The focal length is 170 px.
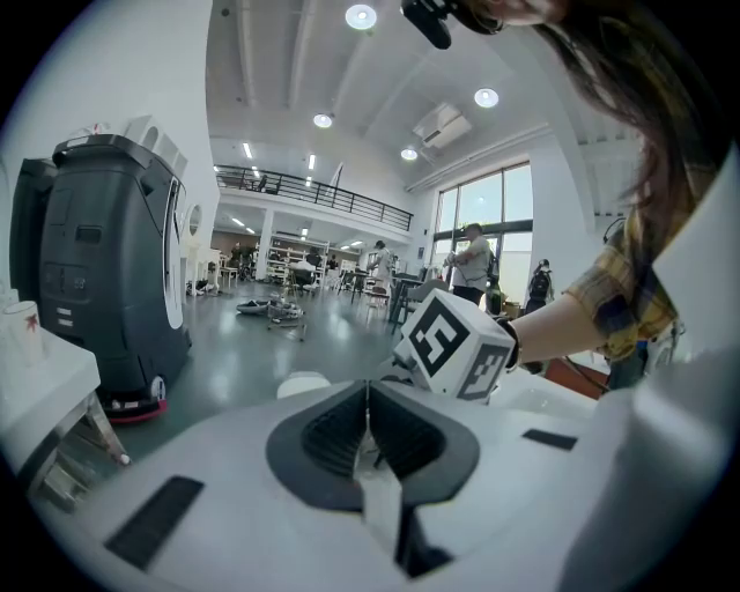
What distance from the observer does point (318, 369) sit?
1.13 meters

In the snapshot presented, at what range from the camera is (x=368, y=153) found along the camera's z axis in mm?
4787

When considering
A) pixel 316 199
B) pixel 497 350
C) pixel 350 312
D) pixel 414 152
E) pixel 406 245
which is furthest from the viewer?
pixel 406 245

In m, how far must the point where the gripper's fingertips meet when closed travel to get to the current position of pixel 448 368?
0.06

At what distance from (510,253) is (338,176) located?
5215mm

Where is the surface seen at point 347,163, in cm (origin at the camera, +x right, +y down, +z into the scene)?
(-61.6, -419.7, 477.0)

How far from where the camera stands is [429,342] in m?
0.15

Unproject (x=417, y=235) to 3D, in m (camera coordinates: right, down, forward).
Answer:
(1.746, -2.048, 5.656)

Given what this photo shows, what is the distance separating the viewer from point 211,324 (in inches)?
51.52

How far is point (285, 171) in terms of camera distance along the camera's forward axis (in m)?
5.46

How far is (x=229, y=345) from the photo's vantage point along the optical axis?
1.10 metres

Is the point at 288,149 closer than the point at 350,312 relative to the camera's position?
No

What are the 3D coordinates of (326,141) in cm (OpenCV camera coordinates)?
(-125.4, -480.6, 433.9)

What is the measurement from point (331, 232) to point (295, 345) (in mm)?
5236

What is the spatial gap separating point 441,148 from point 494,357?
593.9 cm

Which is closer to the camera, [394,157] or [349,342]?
[349,342]

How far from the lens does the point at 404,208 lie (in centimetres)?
572.0

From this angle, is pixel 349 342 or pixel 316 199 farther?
pixel 316 199

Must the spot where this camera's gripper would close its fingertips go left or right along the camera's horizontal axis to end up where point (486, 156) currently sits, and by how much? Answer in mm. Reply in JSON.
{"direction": "right", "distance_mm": 2958}

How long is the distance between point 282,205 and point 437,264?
489.6cm

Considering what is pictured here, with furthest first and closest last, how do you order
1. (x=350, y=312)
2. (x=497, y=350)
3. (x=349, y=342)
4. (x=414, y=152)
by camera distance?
(x=414, y=152) > (x=350, y=312) > (x=349, y=342) > (x=497, y=350)

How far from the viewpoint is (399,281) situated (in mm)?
2396

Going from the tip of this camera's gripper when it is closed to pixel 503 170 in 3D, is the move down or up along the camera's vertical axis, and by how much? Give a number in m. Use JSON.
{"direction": "up", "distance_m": 3.081}

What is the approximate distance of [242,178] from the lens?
3.88 metres

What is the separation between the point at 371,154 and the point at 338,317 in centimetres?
550.9

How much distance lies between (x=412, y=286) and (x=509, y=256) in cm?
273.7

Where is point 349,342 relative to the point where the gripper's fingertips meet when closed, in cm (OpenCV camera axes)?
(-17.8, 42.4, 158.7)
